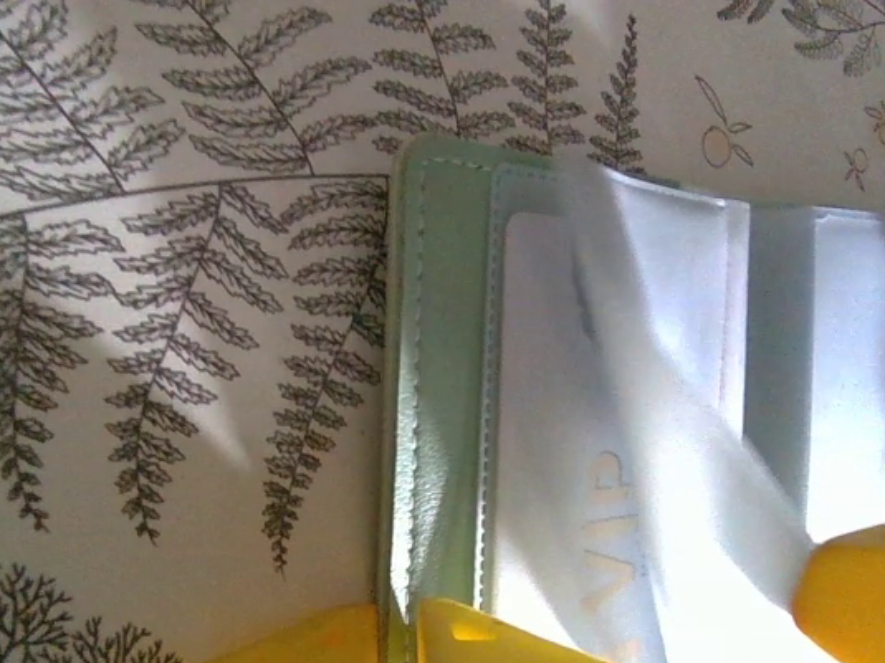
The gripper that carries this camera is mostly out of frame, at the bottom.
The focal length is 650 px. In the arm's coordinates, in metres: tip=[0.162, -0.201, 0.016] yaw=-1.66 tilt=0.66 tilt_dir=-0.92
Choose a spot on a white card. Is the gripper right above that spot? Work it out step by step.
White card: at (596, 546)
Where the gripper would land: (387, 626)
Offset right in the picture ≈ 0.037 m
Offset up in the picture ≈ 0.008 m
Picture right, in the arm's axes = (cos(yaw), sin(yaw)) = (cos(-1.66), sin(-1.66)) = (-0.089, -0.996)
Picture up, in the arm's axes = (-sin(yaw), cos(yaw)) = (0.996, -0.089)
Move = offset right · picture right + offset up · picture up = 0.037 · (-0.089, -0.996) + 0.008 · (0.996, -0.089) = (0.005, -0.038) m
Goal = tip + move = (0.162, -0.201) + (0.005, -0.038) = (0.167, -0.239) m
Distance to move = √(0.005² + (-0.038)²) = 0.038 m
Lined up (within 0.02 m)? 0.038 ≥ 0.02, so no
